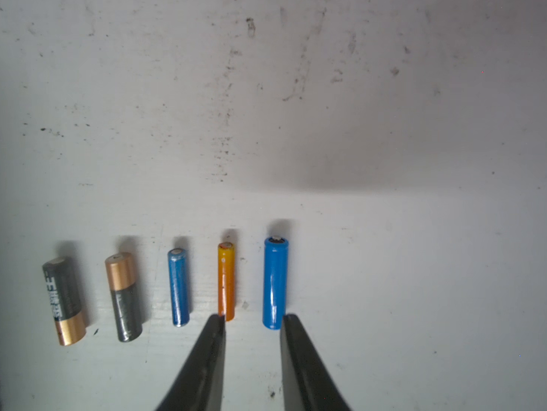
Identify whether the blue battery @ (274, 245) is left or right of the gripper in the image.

Right

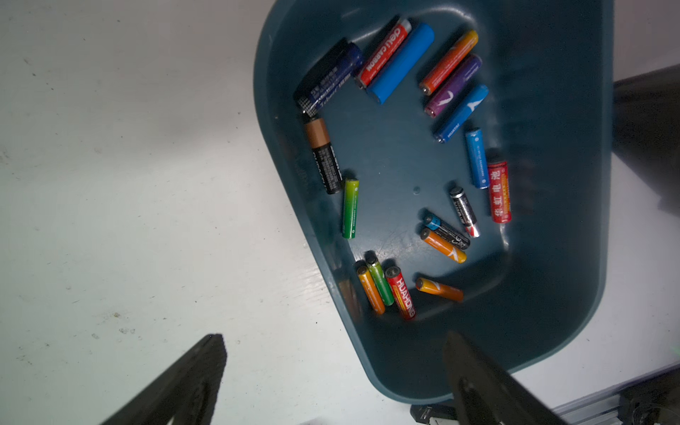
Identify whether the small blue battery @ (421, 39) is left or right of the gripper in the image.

Right

